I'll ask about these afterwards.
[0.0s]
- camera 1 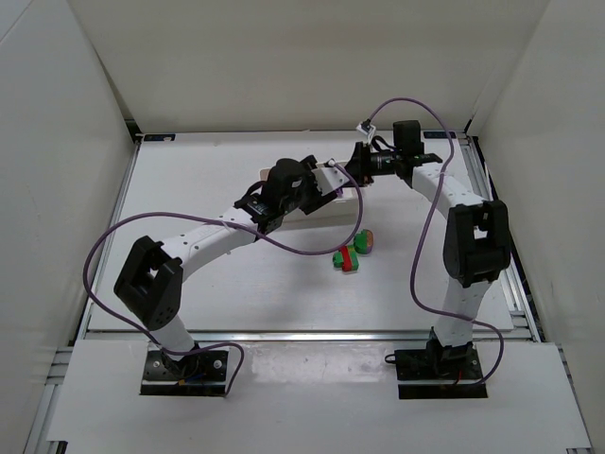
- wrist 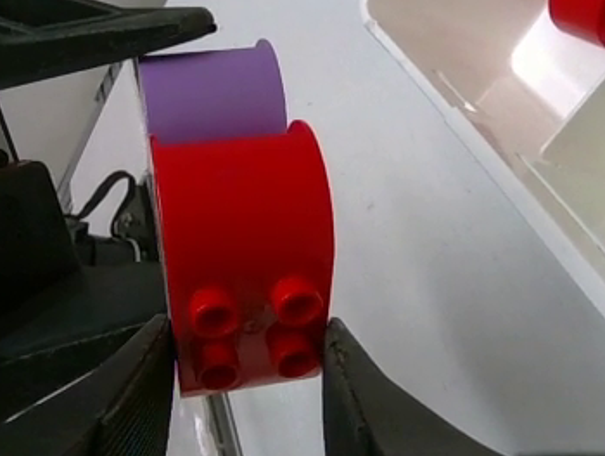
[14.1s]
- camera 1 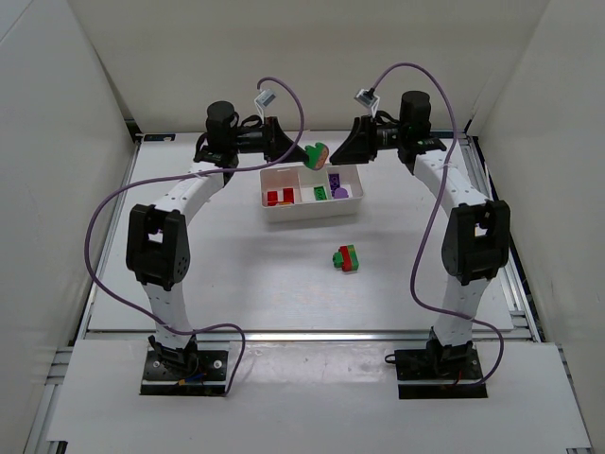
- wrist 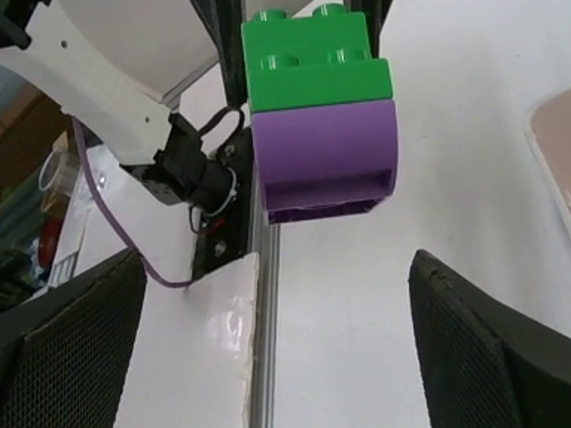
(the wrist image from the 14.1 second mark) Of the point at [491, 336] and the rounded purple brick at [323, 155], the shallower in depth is the point at [491, 336].
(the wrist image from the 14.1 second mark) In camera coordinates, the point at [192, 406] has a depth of 625 millimetres.
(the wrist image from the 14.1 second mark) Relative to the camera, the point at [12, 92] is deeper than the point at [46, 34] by 3754 millimetres.
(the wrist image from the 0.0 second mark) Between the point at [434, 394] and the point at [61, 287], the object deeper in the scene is the point at [434, 394].
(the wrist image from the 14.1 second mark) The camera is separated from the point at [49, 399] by 95 millimetres.
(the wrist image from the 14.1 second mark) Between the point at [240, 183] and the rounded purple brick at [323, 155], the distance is 605 millimetres.
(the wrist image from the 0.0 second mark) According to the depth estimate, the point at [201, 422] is 546 millimetres from the camera.
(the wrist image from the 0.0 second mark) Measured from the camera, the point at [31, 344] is 173 millimetres away.
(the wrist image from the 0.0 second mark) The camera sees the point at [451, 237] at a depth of 370 millimetres.
